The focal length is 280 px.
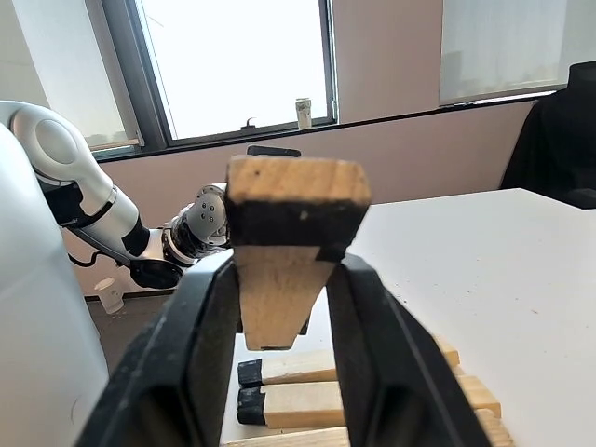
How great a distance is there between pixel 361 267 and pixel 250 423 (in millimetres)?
262

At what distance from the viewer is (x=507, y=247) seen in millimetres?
511

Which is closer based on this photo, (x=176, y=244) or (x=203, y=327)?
(x=203, y=327)

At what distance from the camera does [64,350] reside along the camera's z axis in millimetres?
214

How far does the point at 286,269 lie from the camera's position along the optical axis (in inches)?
3.19

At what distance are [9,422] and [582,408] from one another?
440 mm

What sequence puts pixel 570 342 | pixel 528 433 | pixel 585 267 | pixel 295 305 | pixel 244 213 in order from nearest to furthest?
1. pixel 244 213
2. pixel 295 305
3. pixel 528 433
4. pixel 570 342
5. pixel 585 267

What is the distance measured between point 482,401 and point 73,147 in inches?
17.81

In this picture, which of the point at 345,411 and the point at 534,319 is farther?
the point at 534,319

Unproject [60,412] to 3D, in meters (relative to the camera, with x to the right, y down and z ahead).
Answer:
(-0.169, 0.126, 0.203)

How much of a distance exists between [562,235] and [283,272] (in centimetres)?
66.5

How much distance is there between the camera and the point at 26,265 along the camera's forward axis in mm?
191

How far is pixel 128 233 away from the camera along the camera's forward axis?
353mm

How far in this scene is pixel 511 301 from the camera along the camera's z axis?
38.3 centimetres

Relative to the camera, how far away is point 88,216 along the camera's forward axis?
0.315 m

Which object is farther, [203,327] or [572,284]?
[572,284]

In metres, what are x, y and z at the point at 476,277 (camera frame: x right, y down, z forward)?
(0.286, 0.061, 0.443)

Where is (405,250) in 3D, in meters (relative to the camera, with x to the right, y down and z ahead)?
(0.221, 0.023, 0.557)

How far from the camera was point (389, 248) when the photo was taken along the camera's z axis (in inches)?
22.60

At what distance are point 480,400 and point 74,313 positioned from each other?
0.353 meters

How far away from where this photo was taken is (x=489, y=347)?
0.320 m

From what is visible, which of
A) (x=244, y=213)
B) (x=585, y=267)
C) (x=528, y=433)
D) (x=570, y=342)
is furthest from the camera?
(x=585, y=267)

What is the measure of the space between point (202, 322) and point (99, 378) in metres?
0.259
